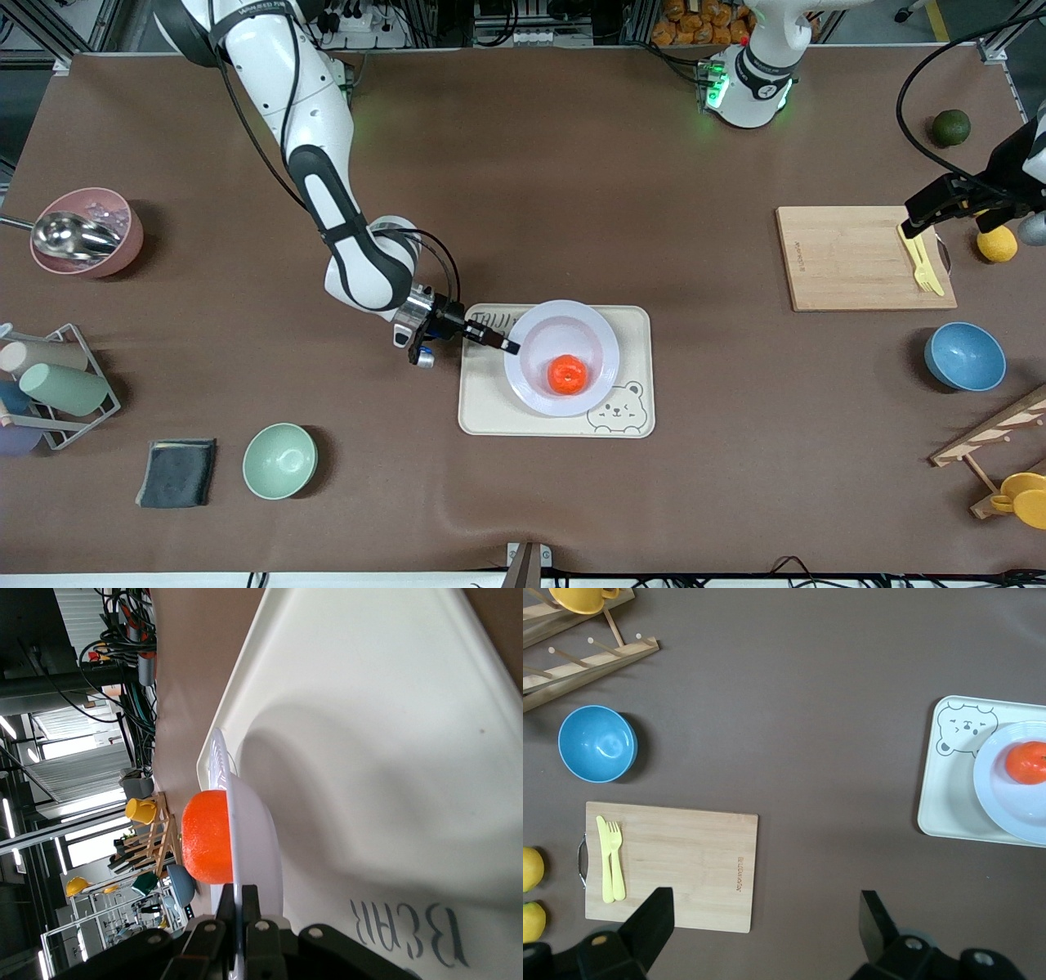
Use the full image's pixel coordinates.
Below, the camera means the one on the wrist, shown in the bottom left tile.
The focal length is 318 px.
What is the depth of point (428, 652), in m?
0.111
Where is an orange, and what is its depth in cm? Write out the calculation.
Position in the image: (205, 835)
Endpoints: (202, 791), (209, 884)
Span in the image = sqrt((209 - 202)**2 + (884 - 791)**2) = 93 px
Real span ~ 6.2 cm
Depth = focal length * real span / span in the image = 318 * 6.2 / 93 = 21.2 cm
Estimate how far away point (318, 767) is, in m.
0.192
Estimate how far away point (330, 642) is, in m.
0.152
